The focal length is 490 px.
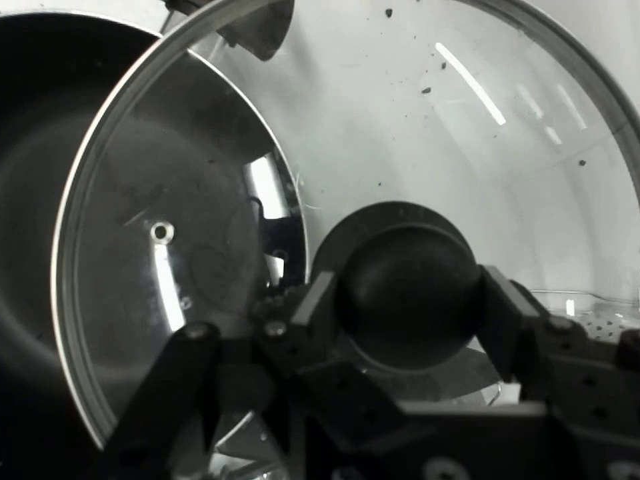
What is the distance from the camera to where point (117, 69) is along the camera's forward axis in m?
0.28

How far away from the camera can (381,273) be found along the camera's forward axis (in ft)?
0.52

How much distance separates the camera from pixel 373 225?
17.1cm

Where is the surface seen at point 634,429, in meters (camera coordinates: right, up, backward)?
(0.051, -0.031, -0.080)

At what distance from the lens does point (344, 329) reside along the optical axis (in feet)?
0.54

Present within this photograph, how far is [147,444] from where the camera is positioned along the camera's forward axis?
8.3 centimetres

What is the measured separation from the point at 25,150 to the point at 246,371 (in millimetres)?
297

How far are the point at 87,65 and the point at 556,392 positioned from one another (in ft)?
0.96

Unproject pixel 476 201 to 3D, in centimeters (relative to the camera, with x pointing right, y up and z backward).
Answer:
(12.4, 3.1, -39.2)

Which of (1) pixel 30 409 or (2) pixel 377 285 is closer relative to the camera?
(2) pixel 377 285

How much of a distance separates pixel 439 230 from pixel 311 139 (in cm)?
22.5

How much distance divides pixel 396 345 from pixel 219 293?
0.08 metres

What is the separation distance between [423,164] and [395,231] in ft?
0.77

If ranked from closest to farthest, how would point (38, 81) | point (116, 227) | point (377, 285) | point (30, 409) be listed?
point (377, 285) < point (116, 227) < point (38, 81) < point (30, 409)

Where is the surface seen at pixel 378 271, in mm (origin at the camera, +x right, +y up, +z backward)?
(19, -10, -158)

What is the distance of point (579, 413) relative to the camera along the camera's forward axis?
0.277ft

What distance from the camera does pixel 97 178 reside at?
0.630 ft

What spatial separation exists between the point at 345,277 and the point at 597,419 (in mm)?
90

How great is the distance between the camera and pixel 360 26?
367 millimetres

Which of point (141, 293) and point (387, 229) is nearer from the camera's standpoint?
point (387, 229)

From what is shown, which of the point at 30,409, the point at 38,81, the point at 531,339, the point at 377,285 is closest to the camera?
the point at 531,339

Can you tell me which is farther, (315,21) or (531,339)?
(315,21)

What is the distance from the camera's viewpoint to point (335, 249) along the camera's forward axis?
0.579ft
